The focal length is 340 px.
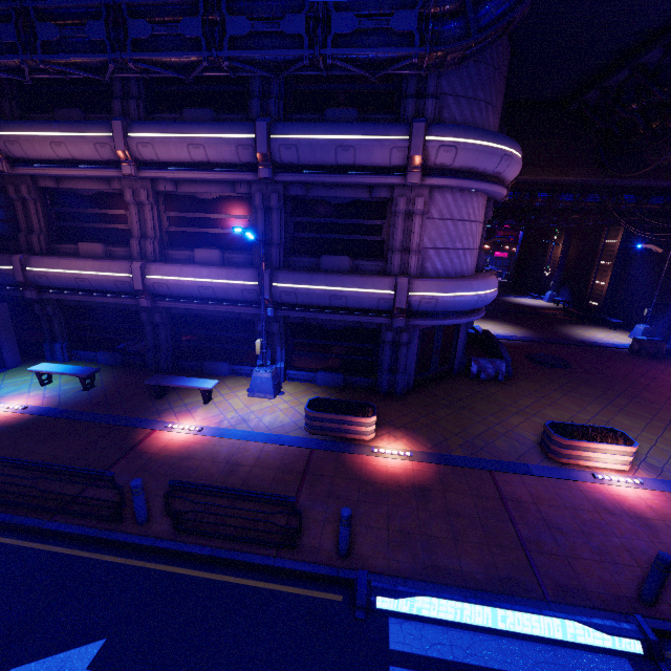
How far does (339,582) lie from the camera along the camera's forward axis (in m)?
6.32

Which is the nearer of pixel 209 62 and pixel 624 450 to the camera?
pixel 209 62

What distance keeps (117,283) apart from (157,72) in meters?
7.24

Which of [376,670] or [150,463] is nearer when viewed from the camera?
[376,670]

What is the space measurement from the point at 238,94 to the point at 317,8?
491cm

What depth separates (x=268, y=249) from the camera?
1245 cm

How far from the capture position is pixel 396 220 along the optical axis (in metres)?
11.6

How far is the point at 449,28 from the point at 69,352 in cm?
1817

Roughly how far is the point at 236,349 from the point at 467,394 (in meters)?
9.81

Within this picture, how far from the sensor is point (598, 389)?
48.2 ft

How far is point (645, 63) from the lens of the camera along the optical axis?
469 inches

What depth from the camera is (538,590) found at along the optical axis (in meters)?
6.17

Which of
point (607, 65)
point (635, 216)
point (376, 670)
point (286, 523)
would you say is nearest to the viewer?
point (376, 670)

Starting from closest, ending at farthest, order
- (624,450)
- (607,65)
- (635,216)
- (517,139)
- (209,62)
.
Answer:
1. (209,62)
2. (624,450)
3. (607,65)
4. (517,139)
5. (635,216)

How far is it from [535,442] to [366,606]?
760 centimetres

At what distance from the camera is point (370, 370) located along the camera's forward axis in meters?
13.8

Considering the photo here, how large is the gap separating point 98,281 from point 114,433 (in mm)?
6236

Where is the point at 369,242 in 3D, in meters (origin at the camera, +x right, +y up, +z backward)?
(1.26, 3.42, -12.38)

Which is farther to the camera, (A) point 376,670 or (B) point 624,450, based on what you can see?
(B) point 624,450

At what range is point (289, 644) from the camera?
5.38m

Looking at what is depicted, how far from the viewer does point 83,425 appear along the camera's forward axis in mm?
10547

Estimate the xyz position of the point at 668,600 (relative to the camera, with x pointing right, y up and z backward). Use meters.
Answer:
(6.06, -4.82, -6.11)

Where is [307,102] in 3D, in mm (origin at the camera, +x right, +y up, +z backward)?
(-938, 7877, -11328)
